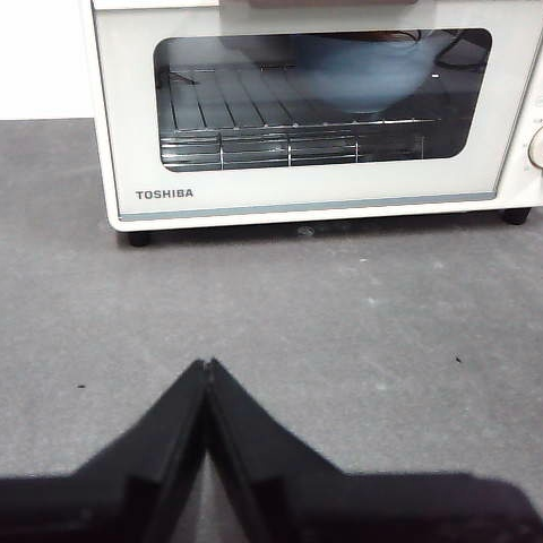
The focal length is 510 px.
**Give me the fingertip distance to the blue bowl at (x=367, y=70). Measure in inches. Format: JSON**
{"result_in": 11.0}

